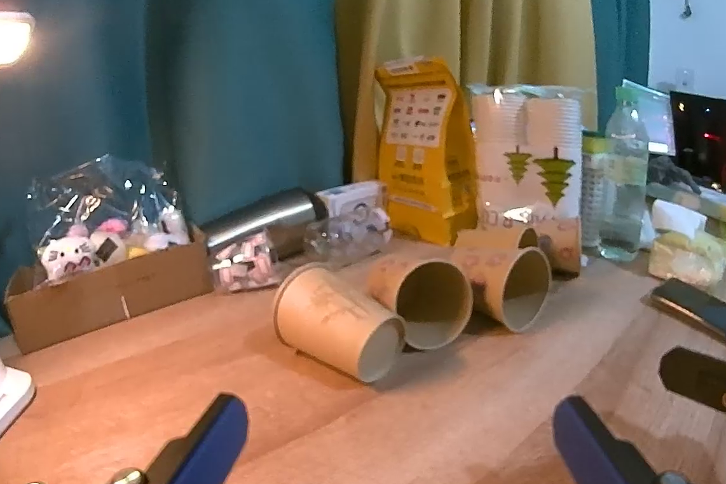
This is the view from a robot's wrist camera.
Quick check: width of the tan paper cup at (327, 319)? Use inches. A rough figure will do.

2 inches.

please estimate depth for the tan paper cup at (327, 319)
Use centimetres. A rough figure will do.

27 centimetres.

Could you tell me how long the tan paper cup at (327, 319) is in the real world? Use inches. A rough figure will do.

4 inches.

